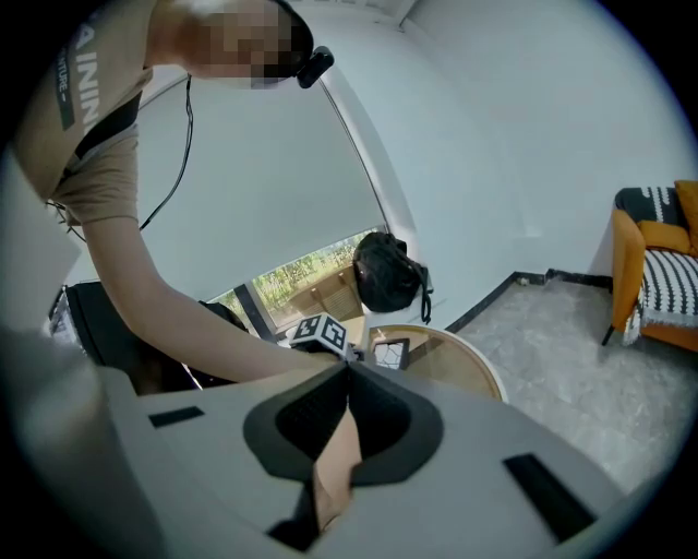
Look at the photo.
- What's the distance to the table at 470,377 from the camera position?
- 26.7 cm
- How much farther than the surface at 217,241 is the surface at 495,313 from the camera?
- 20.2 cm
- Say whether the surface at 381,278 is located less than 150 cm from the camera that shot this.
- Yes
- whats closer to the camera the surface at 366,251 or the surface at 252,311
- The surface at 366,251
